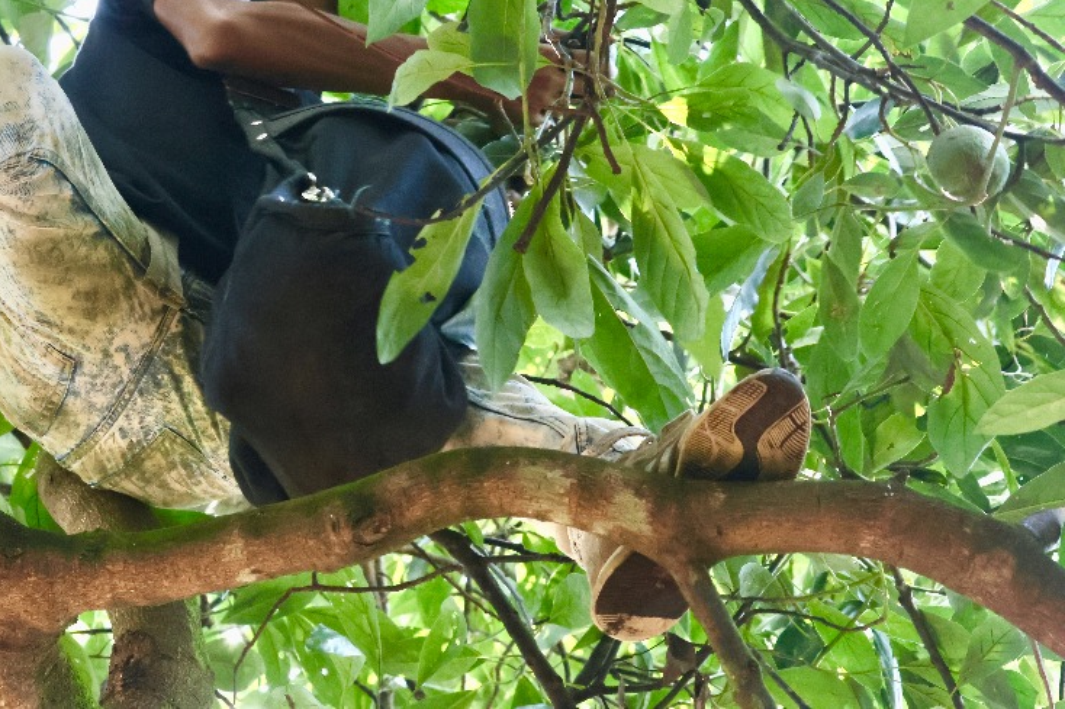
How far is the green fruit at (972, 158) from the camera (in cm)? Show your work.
Opposite edges: (926, 164), (1009, 164)
Real size ≈ 7.0 cm
Size in pixels = 1009 - 926 = 83 px
Focal length ≈ 5790 px
Depth = focal length · real size / size in pixels = 5790 · 7.0 / 83 = 488.3 cm
